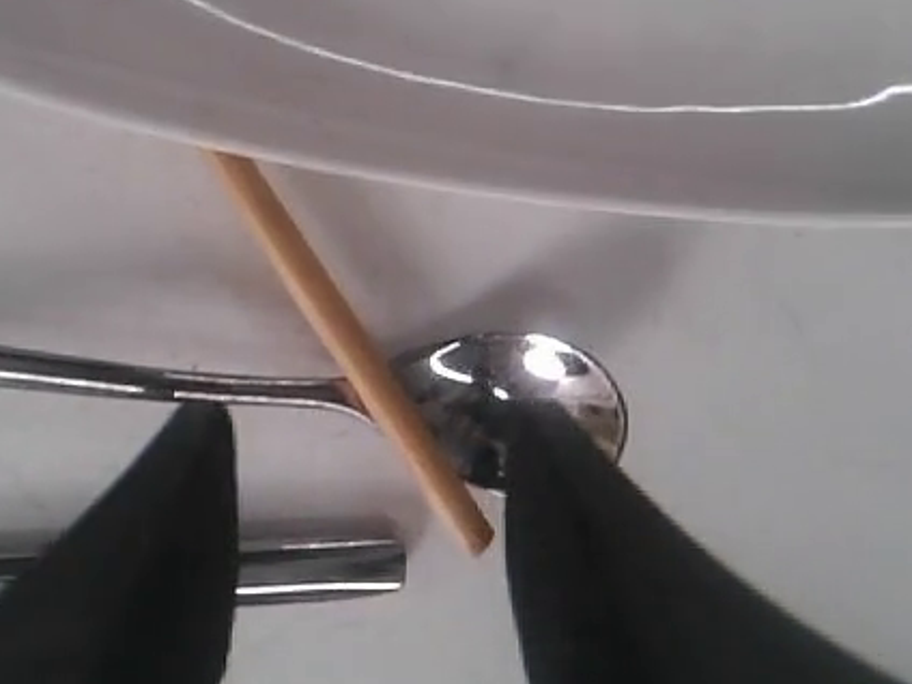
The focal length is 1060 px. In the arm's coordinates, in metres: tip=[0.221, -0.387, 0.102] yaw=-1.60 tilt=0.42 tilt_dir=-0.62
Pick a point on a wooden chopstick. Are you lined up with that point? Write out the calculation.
Wooden chopstick: at (315, 295)
Where the gripper would land: (272, 369)
Gap right in the picture ≈ 0.007 m
Gap up in the picture ≈ 0.013 m
Picture right, in the arm's axes = (cos(yaw), sin(yaw)) = (cos(-1.60), sin(-1.60)) = (-0.029, -1.000)
Picture up, in the arm's axes = (-sin(yaw), cos(yaw)) = (1.000, -0.029)
Move = gap right × picture right + gap up × picture up = 0.007 × (-0.029, -1.000) + 0.013 × (1.000, -0.029) = (0.013, -0.007) m
Target = tip + move = (0.221, -0.387) + (0.013, -0.007) = (0.234, -0.394) m
Distance to move = √(0.013² + (-0.007)²) = 0.015 m
Lined up (within 0.02 m)? 0.015 < 0.02, so yes
